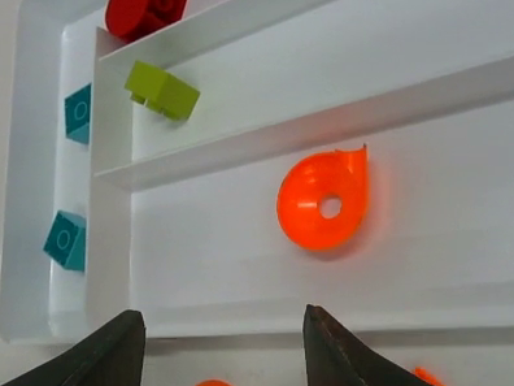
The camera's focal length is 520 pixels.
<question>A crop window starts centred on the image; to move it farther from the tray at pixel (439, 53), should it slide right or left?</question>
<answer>left</answer>
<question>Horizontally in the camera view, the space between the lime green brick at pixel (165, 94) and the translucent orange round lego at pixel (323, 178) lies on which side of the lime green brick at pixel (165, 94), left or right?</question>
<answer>right</answer>
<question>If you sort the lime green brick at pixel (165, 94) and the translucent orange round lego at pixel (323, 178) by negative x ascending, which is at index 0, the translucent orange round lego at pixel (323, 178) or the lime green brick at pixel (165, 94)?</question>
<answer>the translucent orange round lego</answer>
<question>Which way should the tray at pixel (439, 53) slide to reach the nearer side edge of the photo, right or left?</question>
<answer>right</answer>
